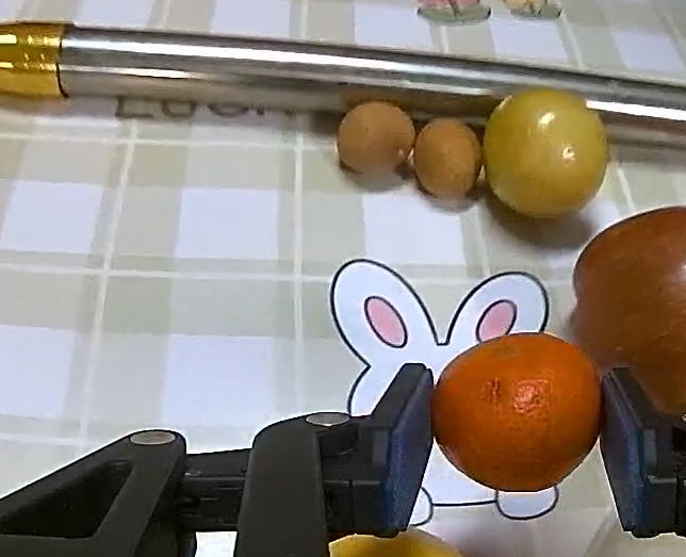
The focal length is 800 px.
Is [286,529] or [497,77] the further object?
[497,77]

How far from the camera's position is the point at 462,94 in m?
0.30

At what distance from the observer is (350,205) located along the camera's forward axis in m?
0.29

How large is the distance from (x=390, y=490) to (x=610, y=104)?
241 mm

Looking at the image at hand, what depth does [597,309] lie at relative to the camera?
0.736 ft

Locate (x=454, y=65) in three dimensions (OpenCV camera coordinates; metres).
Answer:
(0.042, -0.083, 0.302)

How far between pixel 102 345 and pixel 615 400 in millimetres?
169

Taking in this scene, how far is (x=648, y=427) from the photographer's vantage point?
0.376 ft

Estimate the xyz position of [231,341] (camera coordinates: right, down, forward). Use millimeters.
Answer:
(-36, 20, 253)

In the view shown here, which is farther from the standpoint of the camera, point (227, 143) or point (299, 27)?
point (299, 27)

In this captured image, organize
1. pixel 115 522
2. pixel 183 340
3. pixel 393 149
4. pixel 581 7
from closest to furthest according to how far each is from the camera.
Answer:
pixel 115 522 < pixel 183 340 < pixel 393 149 < pixel 581 7

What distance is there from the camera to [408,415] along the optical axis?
0.13m

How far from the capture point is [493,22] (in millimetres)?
373

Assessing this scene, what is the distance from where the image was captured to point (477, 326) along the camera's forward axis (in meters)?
0.27

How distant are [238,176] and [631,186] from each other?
6.26 inches

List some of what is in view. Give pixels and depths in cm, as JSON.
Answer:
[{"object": "red apple", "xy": [672, 301], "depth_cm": 21.0}, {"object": "steel pole", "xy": [635, 104], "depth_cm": 30.4}, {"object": "mandarin", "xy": [518, 413], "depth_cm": 14.1}, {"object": "checked tablecloth", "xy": [49, 243], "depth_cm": 26.8}]

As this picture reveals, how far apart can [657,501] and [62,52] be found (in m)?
0.27

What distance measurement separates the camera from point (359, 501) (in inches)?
4.22
